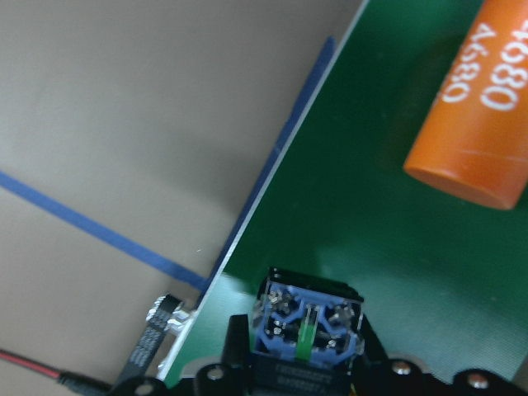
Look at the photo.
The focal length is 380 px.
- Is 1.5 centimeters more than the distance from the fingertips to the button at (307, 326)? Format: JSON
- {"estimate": false}
